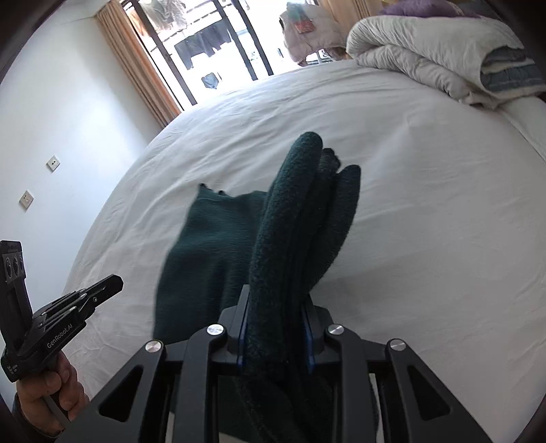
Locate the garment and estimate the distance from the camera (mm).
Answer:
[293,222], 92 mm

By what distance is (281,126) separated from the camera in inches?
17.70

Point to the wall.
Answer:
(61,112)

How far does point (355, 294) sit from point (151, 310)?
265mm

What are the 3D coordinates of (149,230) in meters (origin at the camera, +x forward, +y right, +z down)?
(0.370, -0.253, -0.008)

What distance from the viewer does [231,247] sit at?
0.232 m

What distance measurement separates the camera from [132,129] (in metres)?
1.439

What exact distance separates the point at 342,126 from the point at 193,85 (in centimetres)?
235.0

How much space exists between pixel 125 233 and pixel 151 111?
201.9cm

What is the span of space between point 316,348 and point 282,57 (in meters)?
2.490

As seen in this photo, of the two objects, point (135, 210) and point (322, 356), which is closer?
point (322, 356)

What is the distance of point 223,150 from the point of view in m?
0.465

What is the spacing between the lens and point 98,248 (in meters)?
0.423

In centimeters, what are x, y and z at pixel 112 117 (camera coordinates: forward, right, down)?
(118.4, -140.2, -101.6)

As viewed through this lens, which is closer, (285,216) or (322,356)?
(322,356)

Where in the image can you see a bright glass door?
[212, 44]

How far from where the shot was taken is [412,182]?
23.8 cm

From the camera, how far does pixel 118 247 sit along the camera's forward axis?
378 mm

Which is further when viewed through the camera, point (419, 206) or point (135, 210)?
point (135, 210)

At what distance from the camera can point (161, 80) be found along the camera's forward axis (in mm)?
1456
